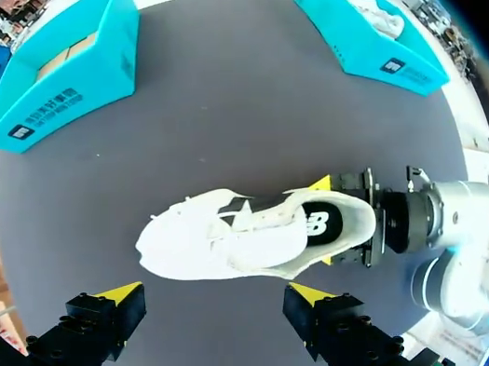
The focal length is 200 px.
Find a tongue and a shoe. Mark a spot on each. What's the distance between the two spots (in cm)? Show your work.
Tongue: pixel (260, 248), depth ~ 18.2 cm
Shoe: pixel (219, 235), depth ~ 20.1 cm
Gap across the image ~ 4.0 cm
Depth gap = 20.1 - 18.2 = 1.9 cm
Total distance = sqrt(gap across the image**2 + depth gap**2) = sqrt(4.0**2 + 1.9**2) = 4.4 cm
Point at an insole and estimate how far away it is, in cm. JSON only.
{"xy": [324, 216], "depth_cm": 23.1}
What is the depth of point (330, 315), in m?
0.062
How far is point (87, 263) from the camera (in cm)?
29.4
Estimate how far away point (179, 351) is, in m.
0.290
